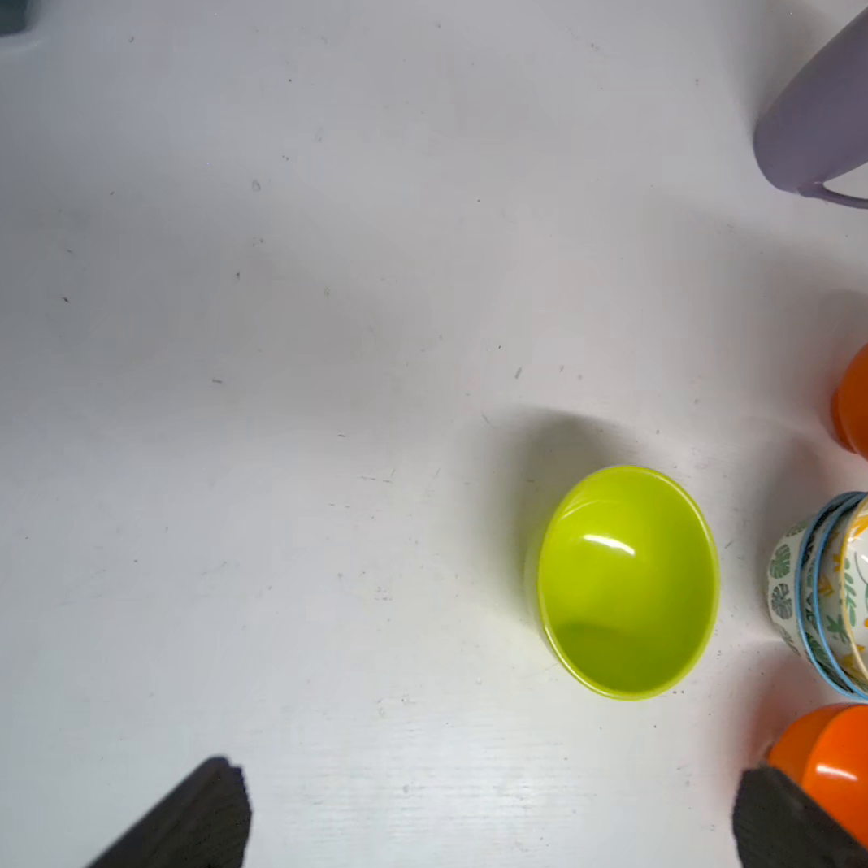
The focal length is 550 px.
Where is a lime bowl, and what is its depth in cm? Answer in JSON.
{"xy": [626, 583], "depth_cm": 32.5}
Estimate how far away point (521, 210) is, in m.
0.345
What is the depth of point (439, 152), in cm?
32.8
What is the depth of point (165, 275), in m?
0.266
